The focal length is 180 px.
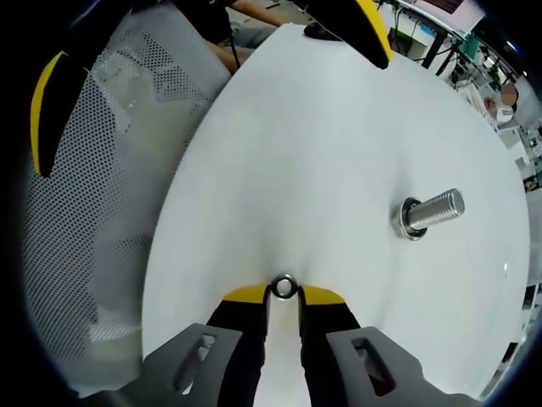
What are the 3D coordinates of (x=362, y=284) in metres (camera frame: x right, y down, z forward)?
(0.067, 0.060, 0.121)

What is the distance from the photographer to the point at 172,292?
12.1cm

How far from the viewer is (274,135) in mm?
157

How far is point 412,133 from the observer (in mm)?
161

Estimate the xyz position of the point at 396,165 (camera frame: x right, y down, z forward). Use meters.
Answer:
(0.120, -0.042, 0.148)

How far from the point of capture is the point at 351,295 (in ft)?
0.389

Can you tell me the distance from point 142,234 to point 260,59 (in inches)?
10.80

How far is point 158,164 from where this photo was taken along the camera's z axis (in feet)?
0.475

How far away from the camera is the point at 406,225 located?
0.387 ft

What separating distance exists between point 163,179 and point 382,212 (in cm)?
20.6

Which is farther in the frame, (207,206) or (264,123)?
(264,123)

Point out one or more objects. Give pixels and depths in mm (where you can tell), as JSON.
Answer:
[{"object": "bolt", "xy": [434, 210]}, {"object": "small washer", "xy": [284, 287], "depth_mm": 121}, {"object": "mesh chair", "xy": [118, 212]}]

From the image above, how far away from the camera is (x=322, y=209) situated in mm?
138

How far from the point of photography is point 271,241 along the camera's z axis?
5.19 inches

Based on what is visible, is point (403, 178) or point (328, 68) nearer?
point (403, 178)

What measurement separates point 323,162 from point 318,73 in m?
0.147

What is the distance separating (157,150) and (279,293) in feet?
0.552

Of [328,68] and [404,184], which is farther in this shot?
[328,68]
